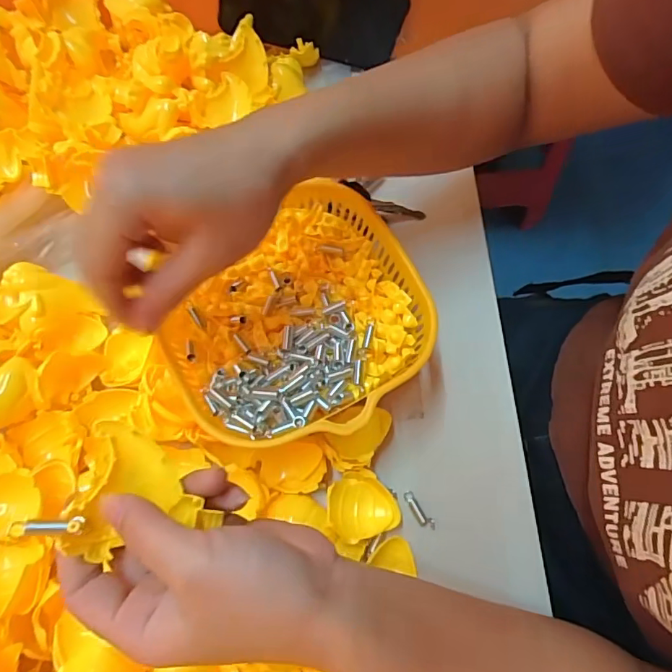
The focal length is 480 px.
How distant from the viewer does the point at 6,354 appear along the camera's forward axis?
1.073 feet

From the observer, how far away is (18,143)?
1.234 feet

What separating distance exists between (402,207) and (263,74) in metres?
0.168

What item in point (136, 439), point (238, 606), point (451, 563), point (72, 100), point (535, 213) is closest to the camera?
point (238, 606)

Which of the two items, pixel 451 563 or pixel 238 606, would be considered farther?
pixel 451 563

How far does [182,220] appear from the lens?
0.216 m

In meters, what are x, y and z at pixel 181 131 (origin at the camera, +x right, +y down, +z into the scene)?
(-0.124, -0.163, 0.385)

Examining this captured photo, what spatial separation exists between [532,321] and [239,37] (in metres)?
0.365

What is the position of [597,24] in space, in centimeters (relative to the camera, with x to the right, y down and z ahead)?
(13.2, -15.7, 24.2)

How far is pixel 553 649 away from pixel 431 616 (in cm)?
6.9

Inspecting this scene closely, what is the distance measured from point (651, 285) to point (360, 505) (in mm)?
215

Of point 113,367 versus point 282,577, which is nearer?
point 282,577

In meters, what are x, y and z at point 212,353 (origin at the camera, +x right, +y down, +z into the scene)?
(-0.084, 0.012, 0.326)

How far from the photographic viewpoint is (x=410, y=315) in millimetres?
326

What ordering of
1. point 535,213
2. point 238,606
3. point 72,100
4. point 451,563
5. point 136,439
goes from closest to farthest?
point 238,606 → point 136,439 → point 451,563 → point 72,100 → point 535,213

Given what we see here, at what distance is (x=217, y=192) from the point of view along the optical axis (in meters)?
0.217

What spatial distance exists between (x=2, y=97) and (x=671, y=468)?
20.96 inches

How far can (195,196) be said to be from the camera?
0.702 ft

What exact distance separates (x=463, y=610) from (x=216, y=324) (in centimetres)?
23.0

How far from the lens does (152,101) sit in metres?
0.385

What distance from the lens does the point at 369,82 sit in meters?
0.265

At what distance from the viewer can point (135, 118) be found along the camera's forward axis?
388 millimetres

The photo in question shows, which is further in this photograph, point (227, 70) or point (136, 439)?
point (227, 70)
